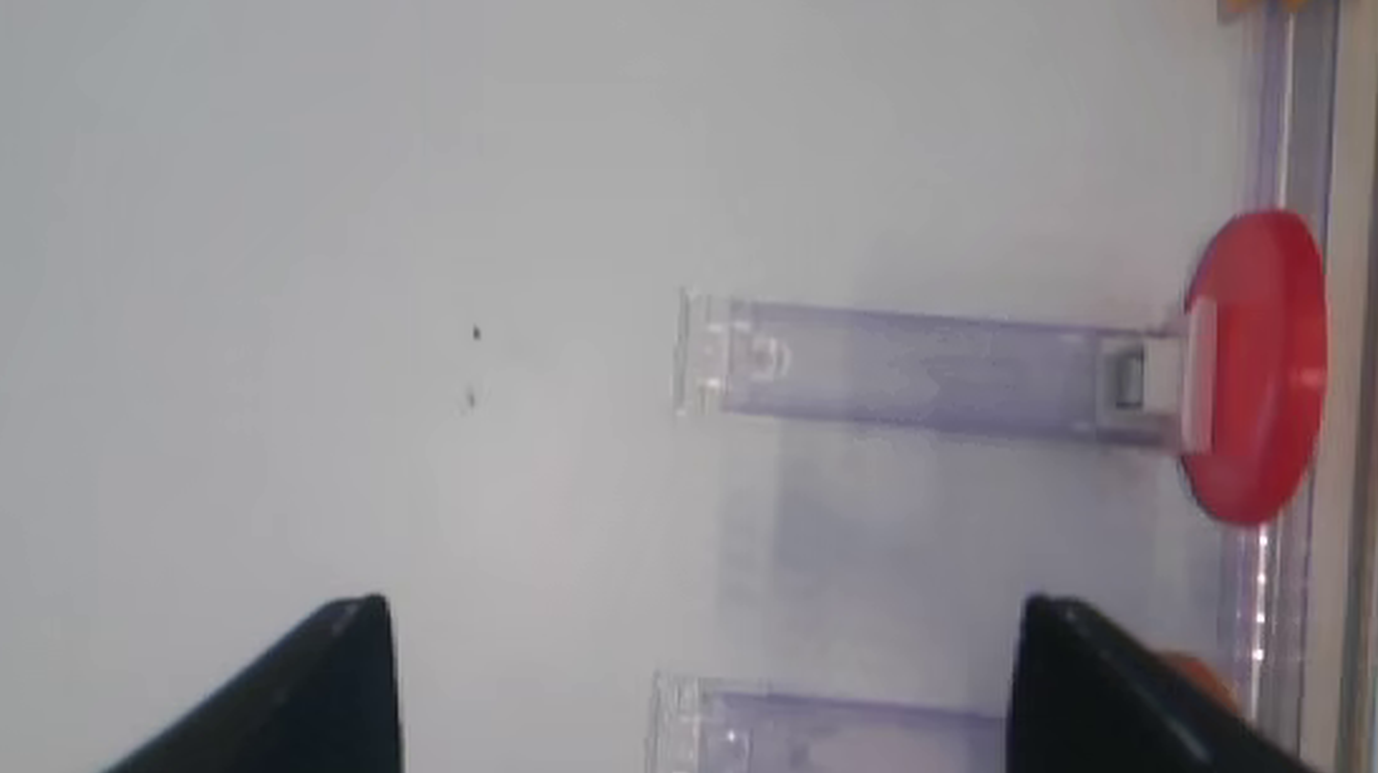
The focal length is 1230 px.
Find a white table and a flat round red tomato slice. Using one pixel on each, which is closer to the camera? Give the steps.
White table: pixel (265, 192), depth ~ 38.5 cm
Flat round red tomato slice: pixel (1255, 366), depth ~ 30.3 cm
Depths: 30.3 < 38.5
Closer: flat round red tomato slice
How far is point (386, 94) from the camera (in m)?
0.385
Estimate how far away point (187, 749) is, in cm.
8.7
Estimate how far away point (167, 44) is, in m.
0.390
